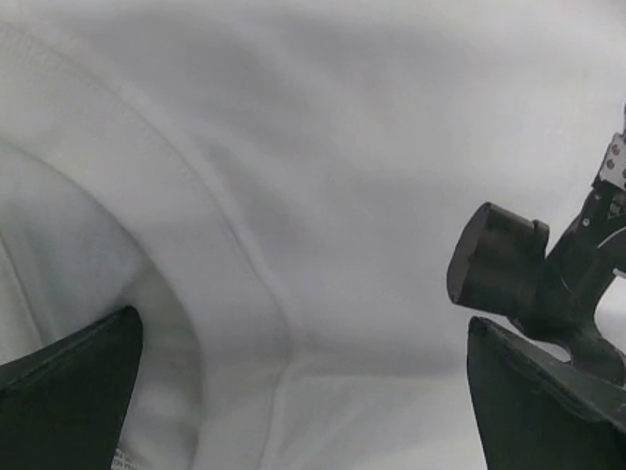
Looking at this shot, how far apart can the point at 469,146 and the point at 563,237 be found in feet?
0.185

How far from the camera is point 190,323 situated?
0.156 metres

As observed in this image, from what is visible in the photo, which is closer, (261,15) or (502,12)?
(261,15)

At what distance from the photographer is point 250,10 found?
0.146 meters

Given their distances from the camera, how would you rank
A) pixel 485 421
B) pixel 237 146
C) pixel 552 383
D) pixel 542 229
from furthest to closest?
pixel 542 229, pixel 237 146, pixel 485 421, pixel 552 383

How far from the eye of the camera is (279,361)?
170 millimetres

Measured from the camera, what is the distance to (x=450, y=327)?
0.193m

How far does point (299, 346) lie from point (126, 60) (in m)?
0.092

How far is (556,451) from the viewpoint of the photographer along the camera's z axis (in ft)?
0.292

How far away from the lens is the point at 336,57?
158 mm

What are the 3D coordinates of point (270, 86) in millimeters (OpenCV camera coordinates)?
(-11, -39, 152)

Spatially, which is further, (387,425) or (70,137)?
(387,425)

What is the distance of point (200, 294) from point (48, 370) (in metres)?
0.055

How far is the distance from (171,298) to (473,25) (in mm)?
119

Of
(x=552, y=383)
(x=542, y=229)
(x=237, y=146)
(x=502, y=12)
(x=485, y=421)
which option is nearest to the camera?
(x=552, y=383)

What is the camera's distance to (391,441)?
0.193 metres

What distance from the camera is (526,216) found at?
197 mm

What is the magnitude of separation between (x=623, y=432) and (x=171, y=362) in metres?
0.116

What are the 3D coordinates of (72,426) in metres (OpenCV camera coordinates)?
(-0.047, 0.038, 0.111)

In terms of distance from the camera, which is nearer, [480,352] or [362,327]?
[480,352]

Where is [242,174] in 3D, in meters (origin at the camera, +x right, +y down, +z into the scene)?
(-0.019, -0.016, 0.155)

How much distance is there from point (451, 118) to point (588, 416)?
0.114m

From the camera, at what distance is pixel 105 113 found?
139 millimetres
